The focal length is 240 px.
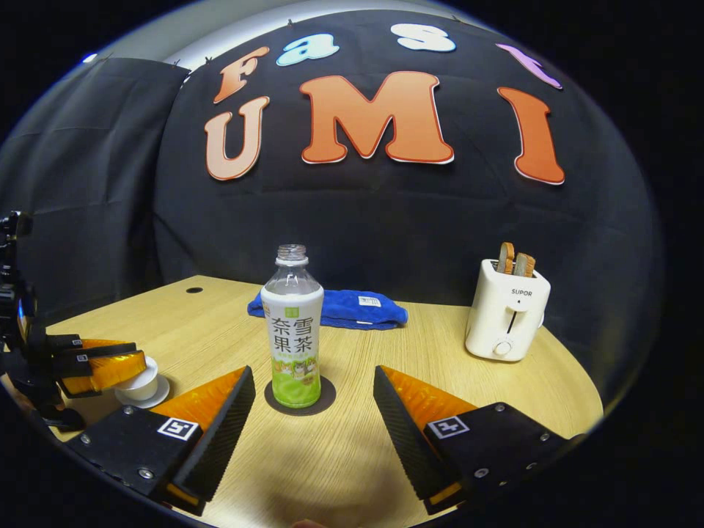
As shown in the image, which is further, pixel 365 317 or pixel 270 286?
pixel 365 317

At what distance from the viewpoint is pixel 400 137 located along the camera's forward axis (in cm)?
40.1

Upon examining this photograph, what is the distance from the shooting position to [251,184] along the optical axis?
1.770 ft

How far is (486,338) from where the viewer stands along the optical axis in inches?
11.51

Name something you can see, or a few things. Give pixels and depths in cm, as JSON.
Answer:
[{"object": "coaster", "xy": [324, 400], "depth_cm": 22.6}, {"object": "bottle", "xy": [295, 330], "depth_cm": 18.0}]

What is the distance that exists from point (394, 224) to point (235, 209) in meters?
0.43

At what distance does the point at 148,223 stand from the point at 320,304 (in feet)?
3.05

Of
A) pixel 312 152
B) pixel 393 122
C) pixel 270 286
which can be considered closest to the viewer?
pixel 270 286

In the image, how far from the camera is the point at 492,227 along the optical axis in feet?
1.32

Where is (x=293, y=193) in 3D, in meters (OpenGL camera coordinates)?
(-0.131, 0.189, -0.511)

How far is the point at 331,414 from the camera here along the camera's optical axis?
0.20 m

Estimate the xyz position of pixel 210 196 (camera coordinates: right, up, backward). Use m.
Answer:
(-0.414, 0.237, -0.584)

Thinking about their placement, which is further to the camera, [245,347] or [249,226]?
[249,226]

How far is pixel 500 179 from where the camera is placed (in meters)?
0.36

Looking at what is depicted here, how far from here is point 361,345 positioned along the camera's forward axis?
359 millimetres

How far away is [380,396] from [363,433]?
118 mm

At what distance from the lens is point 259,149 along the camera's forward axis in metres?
0.51

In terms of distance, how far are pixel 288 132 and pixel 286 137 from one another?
0.055ft
